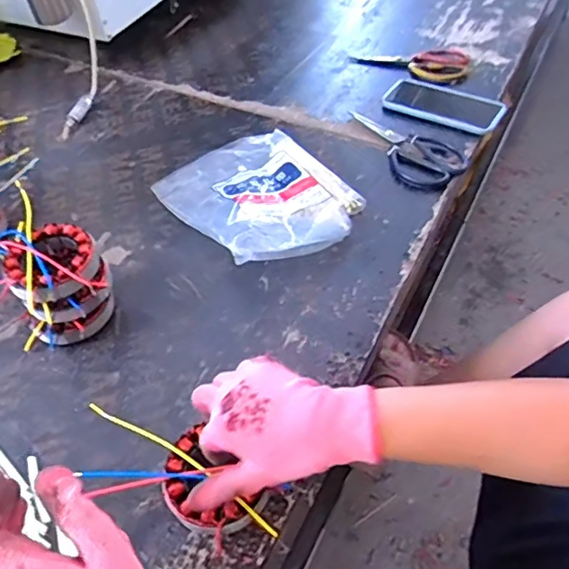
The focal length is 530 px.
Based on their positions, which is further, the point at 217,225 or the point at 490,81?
the point at 490,81

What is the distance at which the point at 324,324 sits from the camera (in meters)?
0.55

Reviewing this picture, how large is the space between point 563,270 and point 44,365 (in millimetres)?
1155

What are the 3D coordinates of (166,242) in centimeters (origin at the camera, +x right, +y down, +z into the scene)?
(-14.5, -5.2, 64.0)

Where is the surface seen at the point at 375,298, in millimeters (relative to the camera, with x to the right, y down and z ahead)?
(97, 15, 564)

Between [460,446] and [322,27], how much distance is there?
86.6cm

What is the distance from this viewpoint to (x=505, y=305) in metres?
1.21

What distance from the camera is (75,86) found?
0.88 meters

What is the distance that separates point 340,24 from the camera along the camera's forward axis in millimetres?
989

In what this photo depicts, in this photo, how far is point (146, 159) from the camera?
2.439 feet

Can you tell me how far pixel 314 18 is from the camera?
3.302 feet

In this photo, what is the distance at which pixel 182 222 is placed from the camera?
2.126ft

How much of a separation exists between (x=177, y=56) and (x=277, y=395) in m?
0.75

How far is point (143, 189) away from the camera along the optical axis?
70.3cm

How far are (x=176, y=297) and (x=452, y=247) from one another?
0.72 m

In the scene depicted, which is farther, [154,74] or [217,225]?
[154,74]

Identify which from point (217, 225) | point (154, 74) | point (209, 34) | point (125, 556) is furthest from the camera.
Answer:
point (209, 34)

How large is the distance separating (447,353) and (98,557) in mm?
956

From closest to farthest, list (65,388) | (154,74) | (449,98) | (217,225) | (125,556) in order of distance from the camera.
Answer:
1. (125,556)
2. (65,388)
3. (217,225)
4. (449,98)
5. (154,74)

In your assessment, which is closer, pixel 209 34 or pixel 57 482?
pixel 57 482

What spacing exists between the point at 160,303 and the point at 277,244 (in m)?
0.15

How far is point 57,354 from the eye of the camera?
0.54m

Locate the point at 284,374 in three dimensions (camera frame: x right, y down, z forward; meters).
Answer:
(0.000, 0.067, 0.394)
